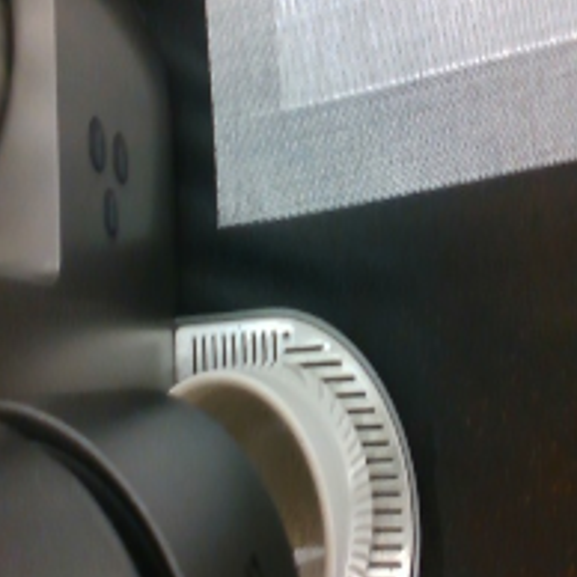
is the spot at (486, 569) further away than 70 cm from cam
no
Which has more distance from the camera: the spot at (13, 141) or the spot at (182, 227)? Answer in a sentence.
I'd go with the spot at (182, 227).
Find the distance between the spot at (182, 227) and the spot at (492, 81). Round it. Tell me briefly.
Best guess: 18 cm.
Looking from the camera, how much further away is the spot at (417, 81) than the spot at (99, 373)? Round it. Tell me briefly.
Approximately 8 cm.
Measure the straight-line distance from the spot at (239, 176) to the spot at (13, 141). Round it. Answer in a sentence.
They're about 14 cm apart.
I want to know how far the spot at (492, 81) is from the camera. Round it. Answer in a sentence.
It's about 39 cm away.
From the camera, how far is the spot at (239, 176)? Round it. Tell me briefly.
Maybe 42 cm.
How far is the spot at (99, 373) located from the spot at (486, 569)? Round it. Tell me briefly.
21 cm or so.
